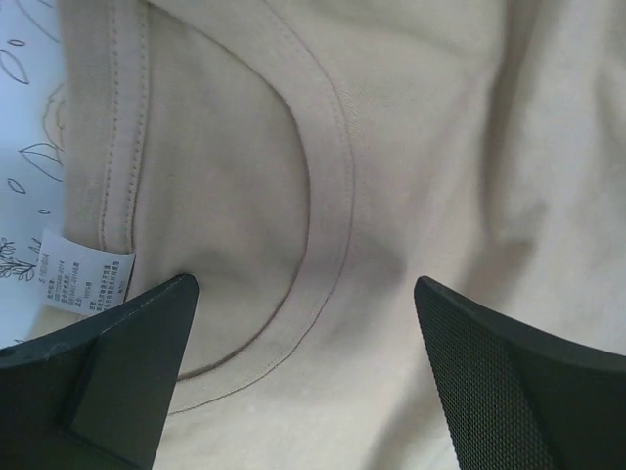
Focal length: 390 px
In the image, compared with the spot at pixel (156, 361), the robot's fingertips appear higher.
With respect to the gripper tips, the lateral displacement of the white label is 3.1in to the left.
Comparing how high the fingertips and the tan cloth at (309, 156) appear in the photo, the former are lower.
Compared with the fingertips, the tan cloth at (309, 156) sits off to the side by 0.1in to the right.
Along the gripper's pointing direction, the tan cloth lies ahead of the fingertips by 1.2in.
